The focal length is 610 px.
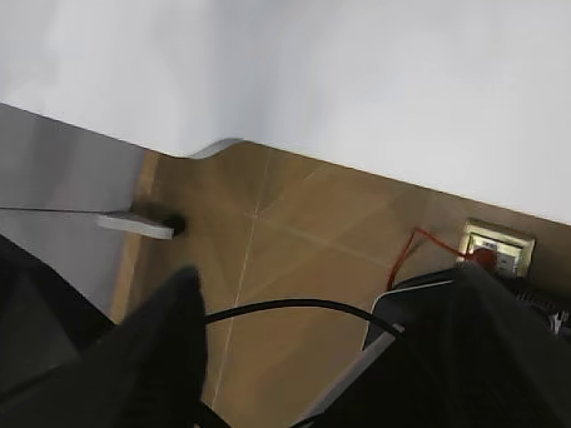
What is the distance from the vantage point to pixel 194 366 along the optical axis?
0.373ft

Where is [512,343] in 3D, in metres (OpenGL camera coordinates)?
(0.033, -0.019, -0.088)

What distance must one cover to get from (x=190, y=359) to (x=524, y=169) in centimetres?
24.3

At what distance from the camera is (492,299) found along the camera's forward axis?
101 millimetres

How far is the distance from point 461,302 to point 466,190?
0.229m

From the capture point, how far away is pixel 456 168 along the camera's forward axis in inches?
12.96

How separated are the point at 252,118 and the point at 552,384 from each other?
0.370 metres

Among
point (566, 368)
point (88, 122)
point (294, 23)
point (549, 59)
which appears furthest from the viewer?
point (88, 122)

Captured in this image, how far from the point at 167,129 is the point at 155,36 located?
8.1 cm

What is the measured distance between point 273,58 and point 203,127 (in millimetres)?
81

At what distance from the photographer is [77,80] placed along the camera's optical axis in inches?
22.84

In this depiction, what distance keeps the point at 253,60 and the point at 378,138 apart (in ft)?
0.406

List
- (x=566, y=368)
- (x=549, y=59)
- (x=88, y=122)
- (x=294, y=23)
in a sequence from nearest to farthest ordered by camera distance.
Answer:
(x=566, y=368)
(x=549, y=59)
(x=294, y=23)
(x=88, y=122)

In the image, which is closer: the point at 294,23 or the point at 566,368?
the point at 566,368

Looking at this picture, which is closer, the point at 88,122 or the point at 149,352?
the point at 149,352

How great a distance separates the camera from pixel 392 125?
35.7 cm

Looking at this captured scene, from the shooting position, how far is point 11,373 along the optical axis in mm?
542

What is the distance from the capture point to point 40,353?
51.8 centimetres

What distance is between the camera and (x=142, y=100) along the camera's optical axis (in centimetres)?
51.6

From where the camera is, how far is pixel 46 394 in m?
0.081

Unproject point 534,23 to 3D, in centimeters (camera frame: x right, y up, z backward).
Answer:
(12.8, 9.8, -30.5)

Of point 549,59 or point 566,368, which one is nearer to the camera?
point 566,368

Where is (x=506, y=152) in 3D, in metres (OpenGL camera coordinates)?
(0.115, 0.032, -0.311)
